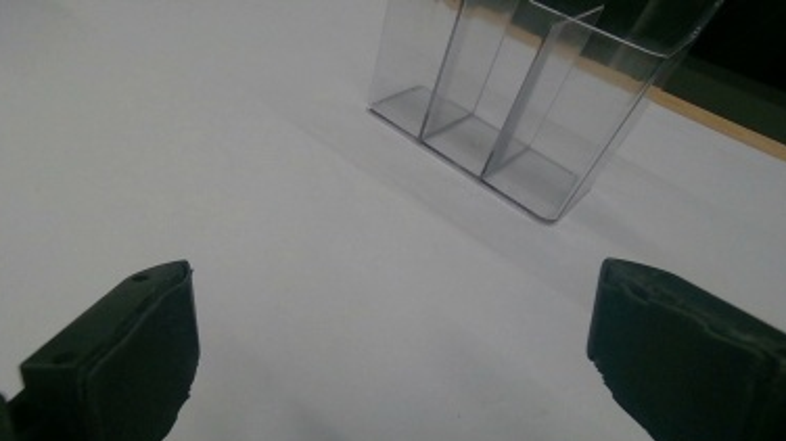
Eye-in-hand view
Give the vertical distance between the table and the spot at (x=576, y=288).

It's 0 mm up.

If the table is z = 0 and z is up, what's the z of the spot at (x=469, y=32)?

Its height is 65 mm.

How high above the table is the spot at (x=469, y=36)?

It's 64 mm up.

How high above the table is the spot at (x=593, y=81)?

Its height is 70 mm.

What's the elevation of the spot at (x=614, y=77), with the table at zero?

Its height is 75 mm.

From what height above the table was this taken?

It's 138 mm up.

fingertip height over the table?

The tips are 55 mm up.

